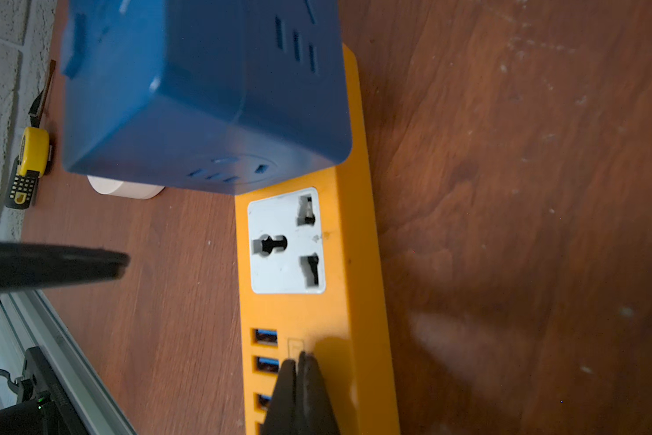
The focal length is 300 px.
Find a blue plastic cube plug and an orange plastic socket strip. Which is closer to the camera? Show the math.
Blue plastic cube plug: at (205, 68), depth ≈ 5.3 cm
Orange plastic socket strip: at (346, 269), depth ≈ 9.2 cm
Depths: 5.3 < 9.2
Answer: blue plastic cube plug
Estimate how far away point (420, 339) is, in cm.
10.5
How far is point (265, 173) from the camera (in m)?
0.09
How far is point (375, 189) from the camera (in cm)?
11.8
